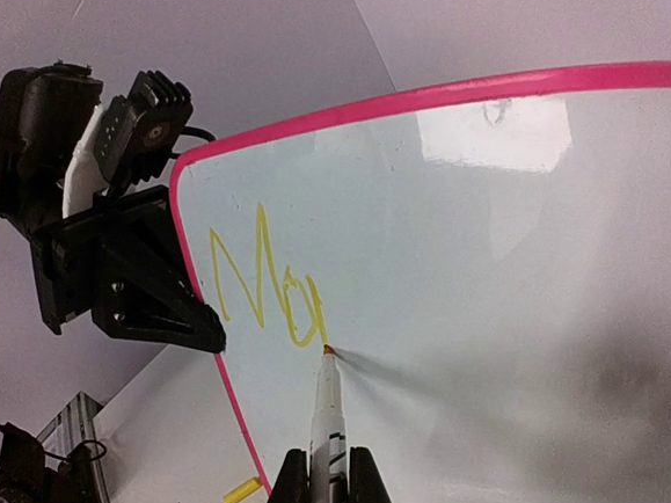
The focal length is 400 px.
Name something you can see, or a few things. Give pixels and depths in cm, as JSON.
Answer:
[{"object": "white marker", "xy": [326, 417], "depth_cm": 10.6}, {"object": "whiteboard", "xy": [490, 272], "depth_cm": 9.8}]

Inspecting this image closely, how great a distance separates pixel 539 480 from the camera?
0.355ft

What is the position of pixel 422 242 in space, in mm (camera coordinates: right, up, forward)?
(24, 2, 107)

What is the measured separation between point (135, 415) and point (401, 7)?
719 millimetres

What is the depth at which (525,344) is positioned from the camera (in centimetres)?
9.9

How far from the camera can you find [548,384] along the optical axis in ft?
0.319

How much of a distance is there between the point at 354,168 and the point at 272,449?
0.532 ft

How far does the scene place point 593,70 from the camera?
2.55 inches

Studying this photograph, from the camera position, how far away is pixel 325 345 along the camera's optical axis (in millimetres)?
145

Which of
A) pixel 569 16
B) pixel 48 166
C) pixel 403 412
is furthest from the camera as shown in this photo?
pixel 569 16

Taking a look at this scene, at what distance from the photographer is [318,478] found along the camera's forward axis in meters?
0.082

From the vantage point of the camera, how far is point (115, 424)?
0.483 m

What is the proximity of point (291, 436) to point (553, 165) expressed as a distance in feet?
0.547

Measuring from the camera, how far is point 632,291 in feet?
0.245

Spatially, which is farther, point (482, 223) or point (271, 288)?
point (271, 288)

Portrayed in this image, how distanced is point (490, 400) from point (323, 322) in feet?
0.208

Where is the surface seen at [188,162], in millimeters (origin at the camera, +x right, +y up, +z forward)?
(-63, 38, 160)

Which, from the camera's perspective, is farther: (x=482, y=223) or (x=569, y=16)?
(x=569, y=16)
